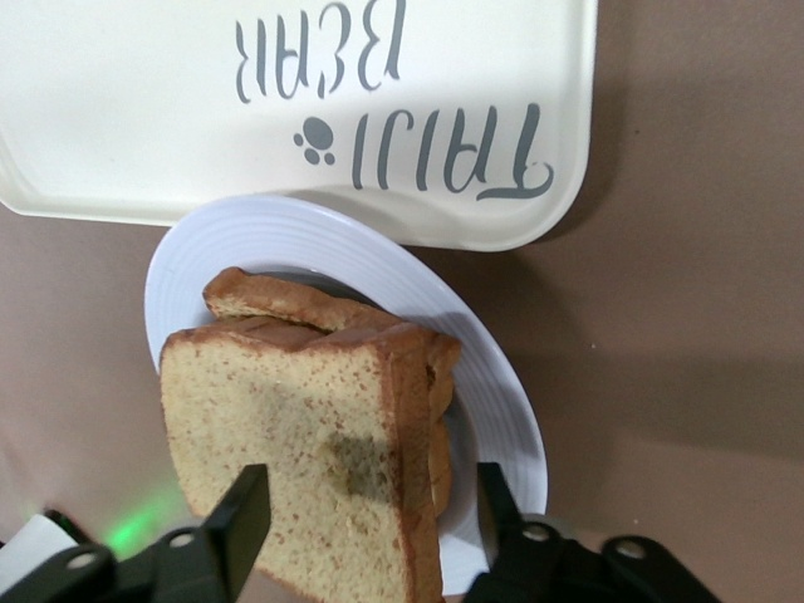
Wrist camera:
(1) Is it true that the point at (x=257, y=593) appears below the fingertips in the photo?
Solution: yes
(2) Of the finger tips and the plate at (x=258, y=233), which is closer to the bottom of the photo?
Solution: the finger tips
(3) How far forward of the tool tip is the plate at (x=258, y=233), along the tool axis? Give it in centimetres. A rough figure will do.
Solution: 4 cm
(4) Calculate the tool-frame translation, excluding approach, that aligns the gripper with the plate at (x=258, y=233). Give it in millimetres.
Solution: left 47 mm, up 84 mm
